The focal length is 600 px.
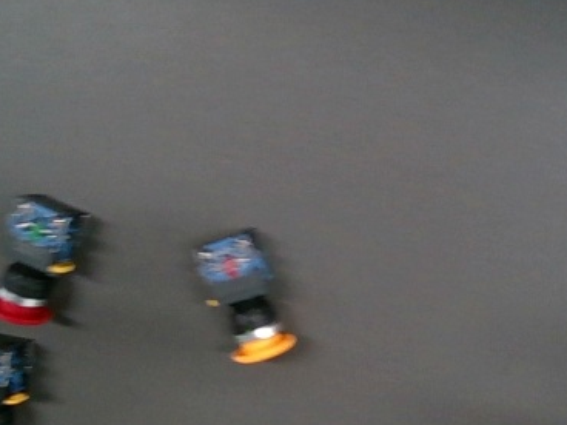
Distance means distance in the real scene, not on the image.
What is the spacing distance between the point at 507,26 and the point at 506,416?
0.801 ft

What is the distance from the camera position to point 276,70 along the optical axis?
368 millimetres

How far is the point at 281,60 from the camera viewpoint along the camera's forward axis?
36.6 centimetres

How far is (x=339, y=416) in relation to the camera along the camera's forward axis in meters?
0.39

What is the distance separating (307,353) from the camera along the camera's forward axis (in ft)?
1.27

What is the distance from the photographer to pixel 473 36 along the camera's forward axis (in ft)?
1.15

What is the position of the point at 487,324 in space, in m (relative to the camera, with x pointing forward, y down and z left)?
(0.369, 0.071, -0.130)

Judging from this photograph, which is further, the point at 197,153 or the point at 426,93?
the point at 197,153

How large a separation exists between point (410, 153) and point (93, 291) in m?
0.23

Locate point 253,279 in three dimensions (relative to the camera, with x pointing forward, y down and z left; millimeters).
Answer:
(356, 40, 17)

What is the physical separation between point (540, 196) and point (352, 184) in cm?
11.5

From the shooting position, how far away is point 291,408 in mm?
393

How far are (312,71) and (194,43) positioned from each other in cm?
7.3

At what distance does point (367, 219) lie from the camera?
14.60 inches

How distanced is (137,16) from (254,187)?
12.4 centimetres

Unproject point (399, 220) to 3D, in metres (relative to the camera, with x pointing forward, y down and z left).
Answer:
(0.368, 0.006, -0.073)

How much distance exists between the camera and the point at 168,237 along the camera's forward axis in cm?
39.0

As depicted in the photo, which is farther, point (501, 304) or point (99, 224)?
point (99, 224)

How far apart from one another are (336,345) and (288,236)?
0.08m

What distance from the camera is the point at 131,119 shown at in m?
0.38
